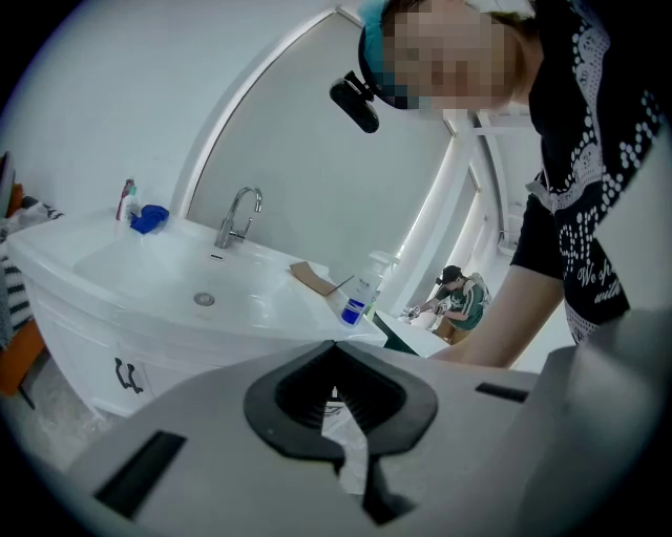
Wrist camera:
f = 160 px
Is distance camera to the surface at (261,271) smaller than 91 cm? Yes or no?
yes

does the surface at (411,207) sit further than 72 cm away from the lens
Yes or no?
yes

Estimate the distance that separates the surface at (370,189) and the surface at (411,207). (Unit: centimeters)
I'd say 48.0 cm.

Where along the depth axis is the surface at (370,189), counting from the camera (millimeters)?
I'd estimate 1000 mm.

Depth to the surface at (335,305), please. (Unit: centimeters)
Roughly 55.3 cm.

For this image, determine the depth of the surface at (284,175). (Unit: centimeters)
The camera is 74.3 cm from the surface at (284,175).

